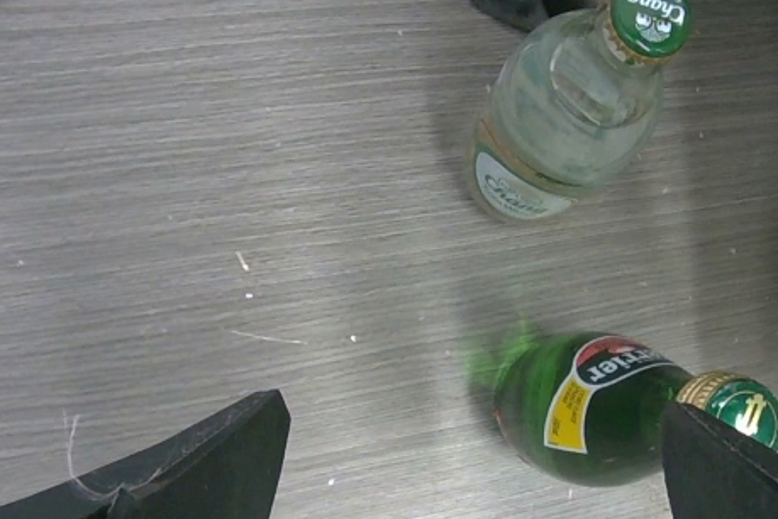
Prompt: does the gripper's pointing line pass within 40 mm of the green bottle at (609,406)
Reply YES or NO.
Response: NO.

